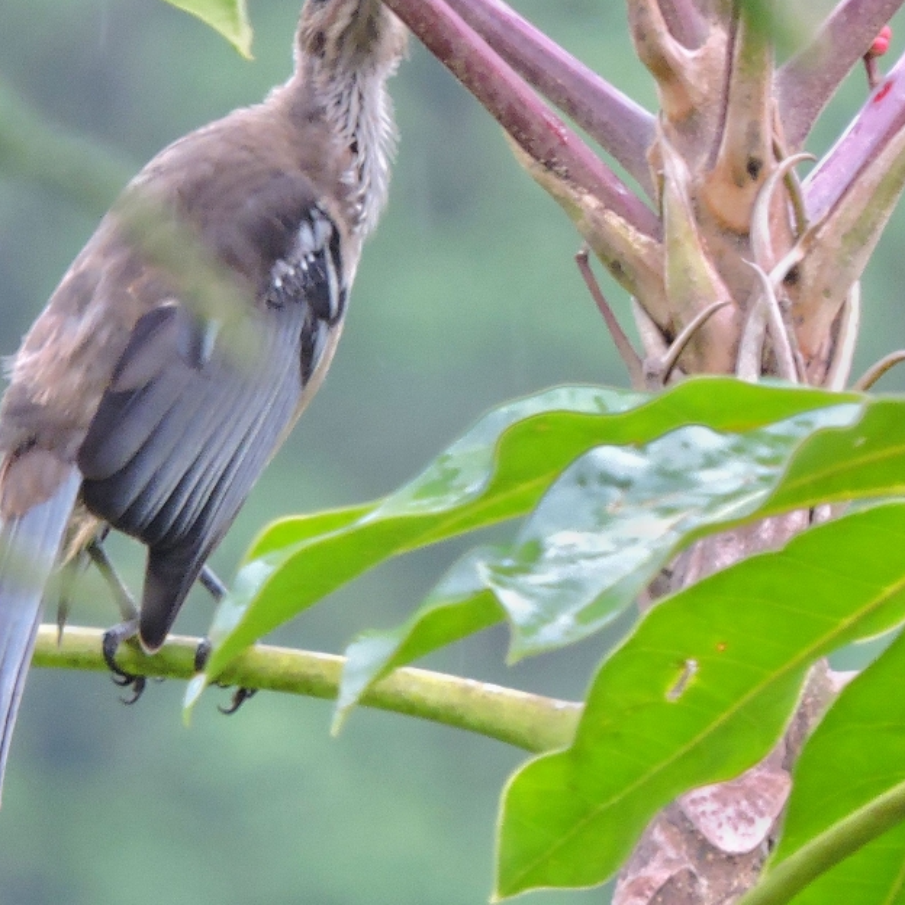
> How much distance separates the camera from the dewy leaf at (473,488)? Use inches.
32.2 inches.
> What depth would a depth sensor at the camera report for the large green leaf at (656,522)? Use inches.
30.9 inches or so.
